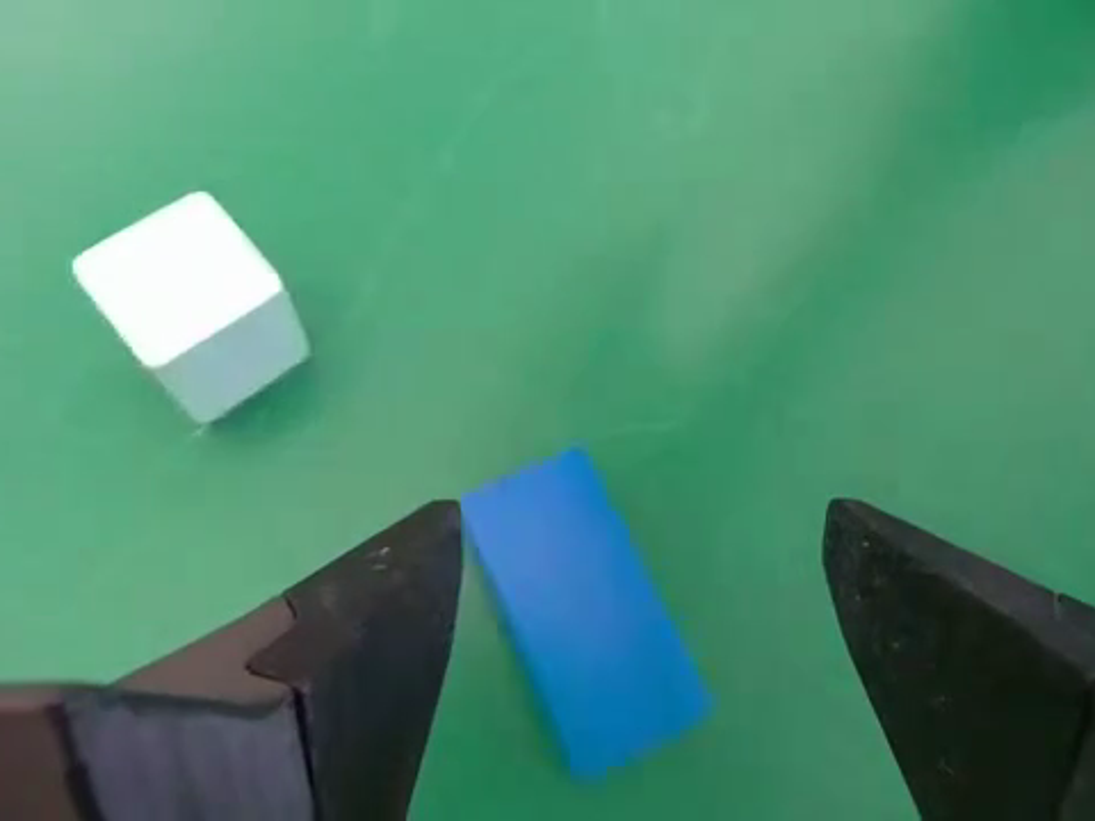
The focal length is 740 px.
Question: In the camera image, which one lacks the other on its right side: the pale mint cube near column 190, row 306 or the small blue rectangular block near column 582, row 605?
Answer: the small blue rectangular block

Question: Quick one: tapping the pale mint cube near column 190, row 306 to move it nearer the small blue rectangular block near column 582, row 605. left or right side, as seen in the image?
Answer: left

